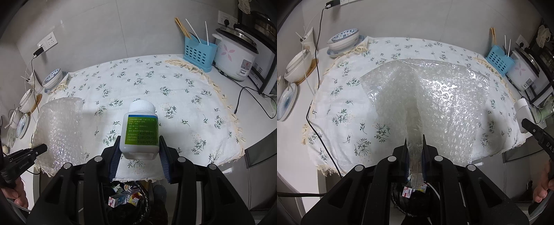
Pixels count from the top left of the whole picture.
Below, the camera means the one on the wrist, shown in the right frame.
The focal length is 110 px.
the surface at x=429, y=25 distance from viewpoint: 0.381 metres
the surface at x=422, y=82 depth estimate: 0.150 metres
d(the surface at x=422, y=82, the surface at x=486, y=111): 0.271 metres
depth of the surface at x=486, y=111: 0.294 metres
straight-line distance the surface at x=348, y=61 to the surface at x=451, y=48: 0.483 metres
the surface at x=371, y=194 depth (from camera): 0.042 metres
